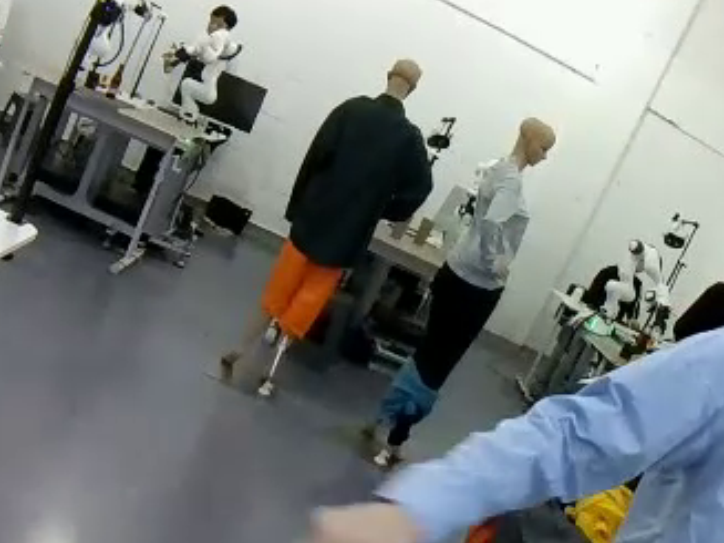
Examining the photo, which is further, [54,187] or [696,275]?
[696,275]

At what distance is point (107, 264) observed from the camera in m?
4.30

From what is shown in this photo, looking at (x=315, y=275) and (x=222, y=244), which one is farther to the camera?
(x=222, y=244)

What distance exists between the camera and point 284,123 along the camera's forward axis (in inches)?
228.73

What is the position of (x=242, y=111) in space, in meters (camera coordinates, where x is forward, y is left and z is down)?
(4.752, 0.735, -0.965)

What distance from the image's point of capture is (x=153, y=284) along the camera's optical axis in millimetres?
4334

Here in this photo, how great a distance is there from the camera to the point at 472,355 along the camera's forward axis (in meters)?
5.73

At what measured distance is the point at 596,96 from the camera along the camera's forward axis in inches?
228.44

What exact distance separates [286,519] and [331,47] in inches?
151.52

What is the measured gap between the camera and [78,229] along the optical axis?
463.1 cm

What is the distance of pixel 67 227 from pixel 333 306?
1666 mm

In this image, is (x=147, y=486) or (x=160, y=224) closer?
(x=147, y=486)

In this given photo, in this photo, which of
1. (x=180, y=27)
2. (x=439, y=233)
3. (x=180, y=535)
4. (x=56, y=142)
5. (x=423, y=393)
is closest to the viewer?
(x=180, y=535)

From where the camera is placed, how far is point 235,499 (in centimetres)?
273.6

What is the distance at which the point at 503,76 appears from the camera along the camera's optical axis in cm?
576.4

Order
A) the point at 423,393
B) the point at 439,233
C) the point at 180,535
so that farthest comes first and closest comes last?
the point at 439,233, the point at 423,393, the point at 180,535

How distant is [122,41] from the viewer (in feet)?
17.04

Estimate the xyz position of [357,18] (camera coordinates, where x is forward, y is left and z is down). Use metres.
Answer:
(5.644, 0.070, -1.838)

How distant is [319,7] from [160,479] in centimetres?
396.3

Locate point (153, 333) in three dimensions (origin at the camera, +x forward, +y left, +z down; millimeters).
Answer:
(3770, 1010, 282)

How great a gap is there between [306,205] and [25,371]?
4.430 ft

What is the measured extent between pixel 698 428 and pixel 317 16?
5.33m

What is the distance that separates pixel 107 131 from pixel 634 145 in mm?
3829
